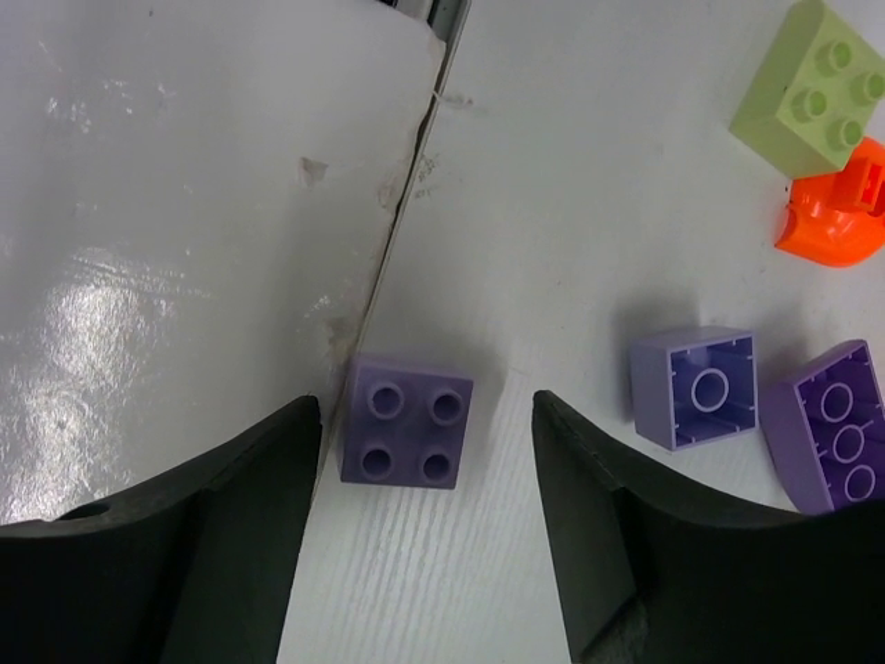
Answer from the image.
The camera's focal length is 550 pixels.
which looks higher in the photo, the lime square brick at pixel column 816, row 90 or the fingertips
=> The lime square brick at pixel column 816, row 90 is higher in the photo.
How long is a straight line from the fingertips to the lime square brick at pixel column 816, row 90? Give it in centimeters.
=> Close to 14.8 cm.
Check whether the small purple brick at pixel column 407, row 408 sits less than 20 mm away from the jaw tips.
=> yes
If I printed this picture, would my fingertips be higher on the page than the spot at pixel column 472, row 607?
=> Yes.
